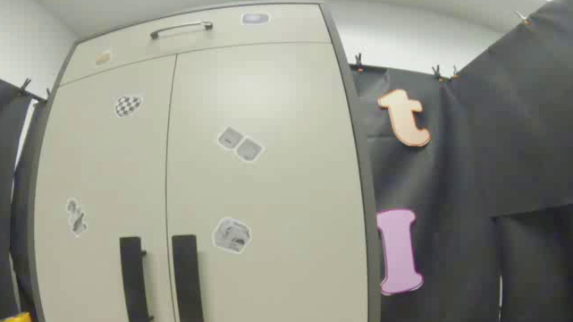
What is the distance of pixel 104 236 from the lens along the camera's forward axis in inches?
12.68

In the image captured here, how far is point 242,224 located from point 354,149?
18.1 cm

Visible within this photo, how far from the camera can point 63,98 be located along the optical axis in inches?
15.96

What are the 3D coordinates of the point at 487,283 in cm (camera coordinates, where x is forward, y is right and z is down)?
(79.8, 78.4, 45.7)

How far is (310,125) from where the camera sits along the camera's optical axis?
0.386 m

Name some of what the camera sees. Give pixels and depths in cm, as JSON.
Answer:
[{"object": "cabinet doors", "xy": [250, 99], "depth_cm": 40.1}]

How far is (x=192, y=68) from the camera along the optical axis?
0.426 meters

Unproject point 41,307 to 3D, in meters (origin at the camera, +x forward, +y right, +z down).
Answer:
(0.268, -0.389, 0.225)

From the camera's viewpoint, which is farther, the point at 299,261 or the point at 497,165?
the point at 497,165

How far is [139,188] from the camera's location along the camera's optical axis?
349mm

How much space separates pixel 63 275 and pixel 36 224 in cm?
10.7

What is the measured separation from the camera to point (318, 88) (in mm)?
410

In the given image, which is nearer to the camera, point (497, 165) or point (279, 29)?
point (279, 29)

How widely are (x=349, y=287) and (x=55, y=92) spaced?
0.624 m

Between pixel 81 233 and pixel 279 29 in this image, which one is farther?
pixel 279 29

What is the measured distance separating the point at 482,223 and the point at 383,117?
0.589m

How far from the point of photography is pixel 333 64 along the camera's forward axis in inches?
16.92

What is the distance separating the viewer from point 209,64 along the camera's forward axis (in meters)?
0.429
